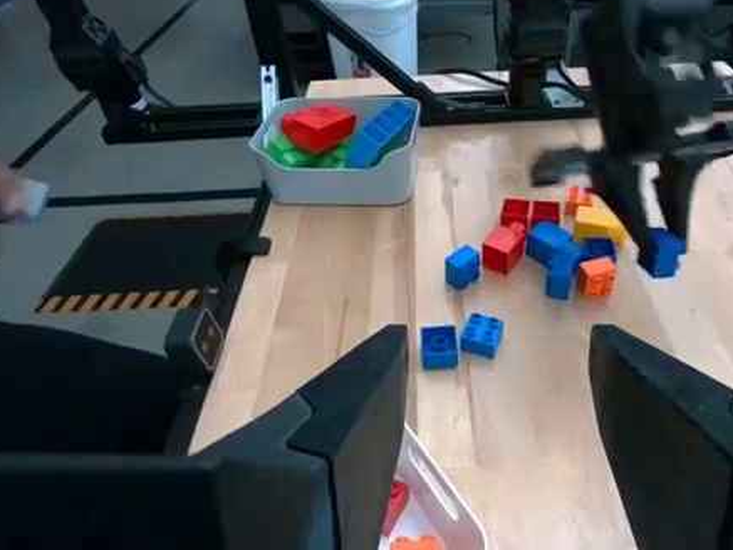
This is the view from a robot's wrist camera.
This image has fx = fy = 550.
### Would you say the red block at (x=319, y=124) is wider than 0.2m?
No

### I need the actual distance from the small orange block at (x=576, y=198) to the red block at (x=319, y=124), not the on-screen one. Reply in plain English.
About 0.317m, straight-line.

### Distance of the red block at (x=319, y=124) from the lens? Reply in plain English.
I'd estimate 0.654m.

